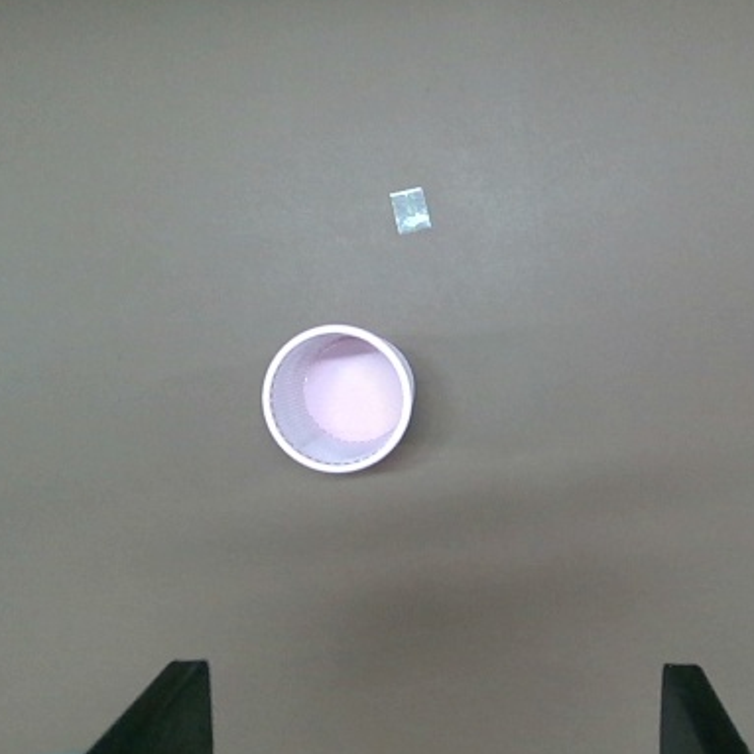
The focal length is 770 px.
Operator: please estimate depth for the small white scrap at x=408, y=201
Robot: roughly 54.7 cm
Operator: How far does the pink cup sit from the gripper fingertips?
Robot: roughly 40.3 cm
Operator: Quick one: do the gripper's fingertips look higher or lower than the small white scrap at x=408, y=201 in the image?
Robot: lower
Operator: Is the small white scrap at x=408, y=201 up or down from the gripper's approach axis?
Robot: up
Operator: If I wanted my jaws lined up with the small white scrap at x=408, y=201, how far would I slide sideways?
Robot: left 4.6 cm
